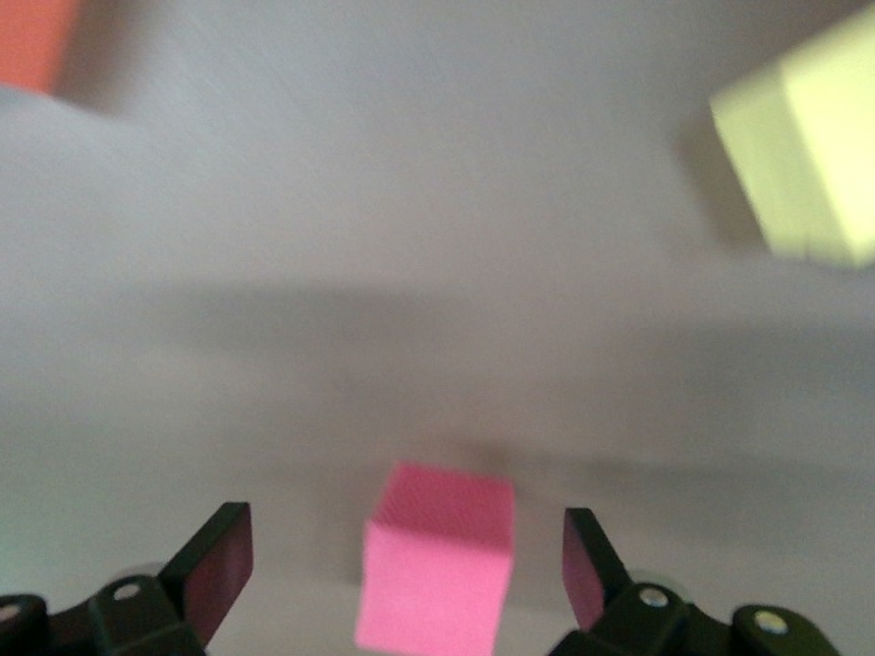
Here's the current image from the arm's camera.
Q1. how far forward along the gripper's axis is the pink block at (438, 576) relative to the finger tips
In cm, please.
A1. 4.3 centimeters

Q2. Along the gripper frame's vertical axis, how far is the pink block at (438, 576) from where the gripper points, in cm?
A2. 3.8 centimeters down

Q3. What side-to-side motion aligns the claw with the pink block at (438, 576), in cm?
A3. 0.9 centimeters to the right

